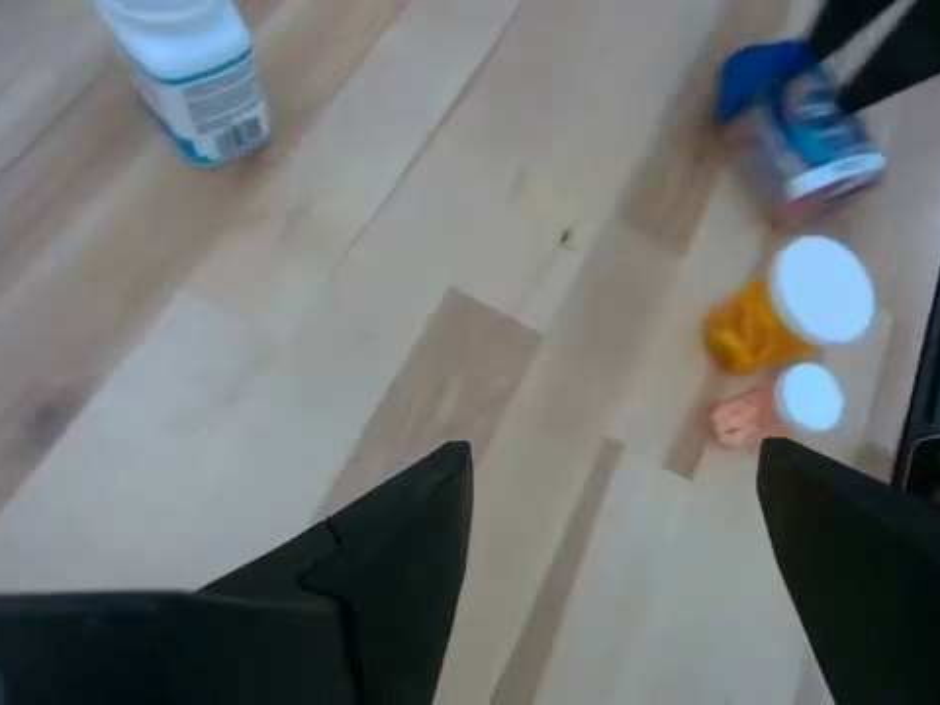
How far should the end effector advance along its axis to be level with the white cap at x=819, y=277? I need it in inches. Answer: Along where the gripper points, the separation between its tips and the white cap at x=819, y=277 is 5.8 in.
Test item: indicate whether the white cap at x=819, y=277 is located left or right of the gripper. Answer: Measured against the claw, the white cap at x=819, y=277 lies right.
